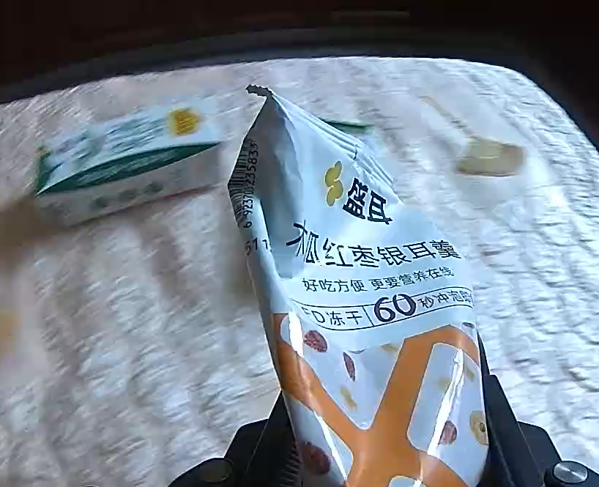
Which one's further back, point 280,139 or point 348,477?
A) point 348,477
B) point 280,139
B
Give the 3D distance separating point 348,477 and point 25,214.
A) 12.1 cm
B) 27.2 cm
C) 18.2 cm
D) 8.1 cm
B
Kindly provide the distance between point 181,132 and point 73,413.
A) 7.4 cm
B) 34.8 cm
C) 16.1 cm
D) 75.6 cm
C
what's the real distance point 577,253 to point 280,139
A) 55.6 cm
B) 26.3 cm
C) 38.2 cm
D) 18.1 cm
B
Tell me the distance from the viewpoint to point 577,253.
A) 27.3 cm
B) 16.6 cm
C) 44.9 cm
A
